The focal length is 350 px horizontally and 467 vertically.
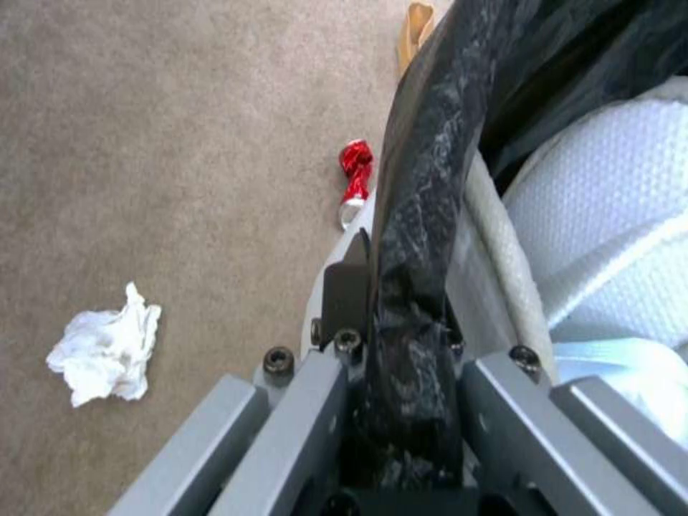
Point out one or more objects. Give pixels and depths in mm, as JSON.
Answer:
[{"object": "tan paper bag", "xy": [416, 29], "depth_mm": 707}, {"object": "crushed red can", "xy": [354, 180], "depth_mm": 549}]

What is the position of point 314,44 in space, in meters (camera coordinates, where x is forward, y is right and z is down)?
(0.677, -0.055, -0.308)

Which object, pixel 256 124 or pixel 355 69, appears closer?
pixel 256 124

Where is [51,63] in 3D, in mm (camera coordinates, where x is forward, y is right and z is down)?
(485, -403, -201)

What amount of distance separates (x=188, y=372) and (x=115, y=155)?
24.7cm

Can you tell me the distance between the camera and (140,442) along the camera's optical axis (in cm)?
37.5

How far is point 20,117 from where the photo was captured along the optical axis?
44.6cm

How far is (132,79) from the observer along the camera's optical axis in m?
0.52

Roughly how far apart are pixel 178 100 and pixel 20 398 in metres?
0.35

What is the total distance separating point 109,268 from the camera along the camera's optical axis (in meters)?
0.42

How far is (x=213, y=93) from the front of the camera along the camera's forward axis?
0.56m

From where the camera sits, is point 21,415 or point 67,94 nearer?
point 21,415

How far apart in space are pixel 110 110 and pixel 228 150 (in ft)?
0.53

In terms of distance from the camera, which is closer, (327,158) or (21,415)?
(21,415)

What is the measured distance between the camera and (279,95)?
0.60m

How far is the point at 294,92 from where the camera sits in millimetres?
618

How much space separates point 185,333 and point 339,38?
1.711ft

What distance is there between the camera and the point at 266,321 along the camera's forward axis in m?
0.47
